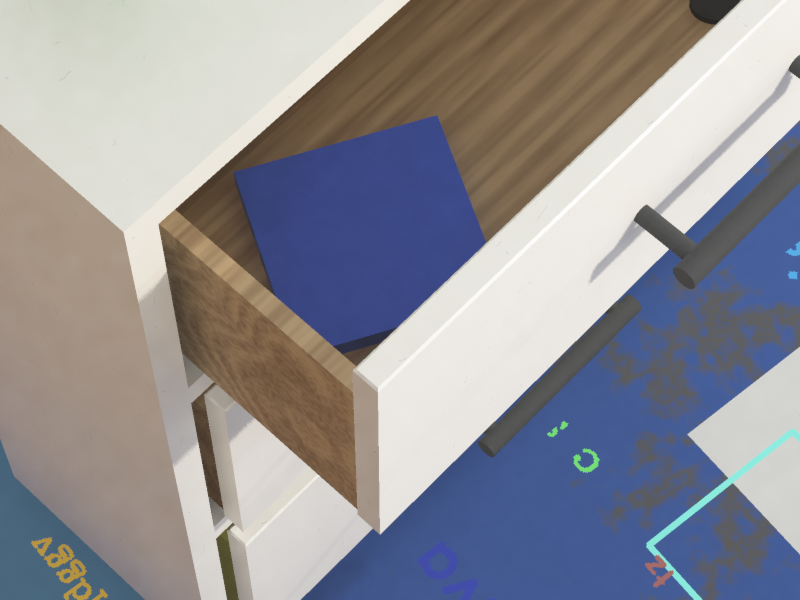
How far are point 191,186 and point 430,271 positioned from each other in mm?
160

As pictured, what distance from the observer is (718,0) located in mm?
1045

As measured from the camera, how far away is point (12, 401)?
3.820 feet

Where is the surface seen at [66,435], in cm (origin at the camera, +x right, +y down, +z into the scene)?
(-15.4, 6.3, 112.7)

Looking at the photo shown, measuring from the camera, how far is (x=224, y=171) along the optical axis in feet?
3.301

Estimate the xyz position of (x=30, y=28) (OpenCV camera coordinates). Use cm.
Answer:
(-13.1, -9.6, 86.5)

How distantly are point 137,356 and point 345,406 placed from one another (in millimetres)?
105

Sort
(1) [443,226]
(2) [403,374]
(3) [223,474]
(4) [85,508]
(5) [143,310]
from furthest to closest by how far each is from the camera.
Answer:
(4) [85,508] → (3) [223,474] → (1) [443,226] → (5) [143,310] → (2) [403,374]

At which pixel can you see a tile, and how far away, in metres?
(361, 229), 0.988 metres

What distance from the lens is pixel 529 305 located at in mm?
893

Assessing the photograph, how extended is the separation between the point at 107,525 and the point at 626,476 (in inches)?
11.13

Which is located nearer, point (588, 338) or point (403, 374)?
point (403, 374)

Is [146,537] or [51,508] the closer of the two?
[146,537]

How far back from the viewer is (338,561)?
125.9 cm

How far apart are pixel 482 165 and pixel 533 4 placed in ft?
0.272

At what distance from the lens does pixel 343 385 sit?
85.1cm

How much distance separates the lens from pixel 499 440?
3.980ft

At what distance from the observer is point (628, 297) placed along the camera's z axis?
4.096 feet
